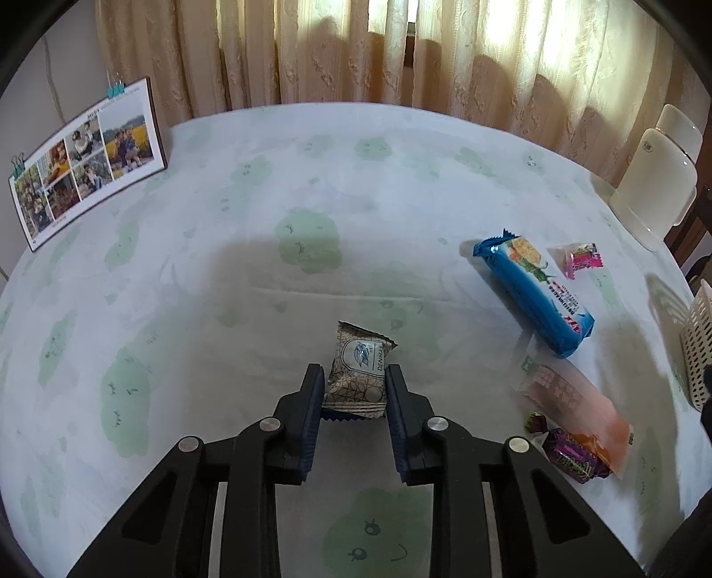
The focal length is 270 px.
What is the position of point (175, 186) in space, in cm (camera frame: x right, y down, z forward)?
(-19.8, -12.7, 23.6)

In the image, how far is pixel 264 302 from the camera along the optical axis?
0.155m

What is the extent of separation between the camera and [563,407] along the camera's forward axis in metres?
0.115

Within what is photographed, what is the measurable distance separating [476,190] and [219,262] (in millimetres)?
239

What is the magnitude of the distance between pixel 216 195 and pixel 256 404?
0.646 feet

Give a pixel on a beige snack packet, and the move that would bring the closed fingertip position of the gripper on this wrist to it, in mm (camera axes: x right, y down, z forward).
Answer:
[360,355], offset (3, -10, -7)

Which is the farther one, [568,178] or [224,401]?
[568,178]

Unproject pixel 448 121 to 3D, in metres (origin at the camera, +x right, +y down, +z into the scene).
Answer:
(0.126, -0.241, 0.292)

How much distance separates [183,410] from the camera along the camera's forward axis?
0.376ft

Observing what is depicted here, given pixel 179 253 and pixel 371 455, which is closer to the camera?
pixel 371 455

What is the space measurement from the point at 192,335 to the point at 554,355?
0.223 metres

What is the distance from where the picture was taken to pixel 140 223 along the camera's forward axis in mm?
201

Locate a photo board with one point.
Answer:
(84, 164)

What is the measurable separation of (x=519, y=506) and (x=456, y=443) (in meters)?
0.028

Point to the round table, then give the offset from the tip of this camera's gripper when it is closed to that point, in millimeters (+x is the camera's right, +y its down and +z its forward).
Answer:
(222, 266), offset (-90, -59, 40)

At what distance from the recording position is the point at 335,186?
0.226 m

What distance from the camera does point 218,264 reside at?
0.171 metres

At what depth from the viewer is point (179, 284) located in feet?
0.526

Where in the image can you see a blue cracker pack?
(534, 293)

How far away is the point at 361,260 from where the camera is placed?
17.6 cm

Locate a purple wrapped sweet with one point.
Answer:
(574,458)

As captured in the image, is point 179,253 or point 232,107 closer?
point 179,253

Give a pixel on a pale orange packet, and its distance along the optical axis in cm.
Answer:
(574, 408), 11.3 cm
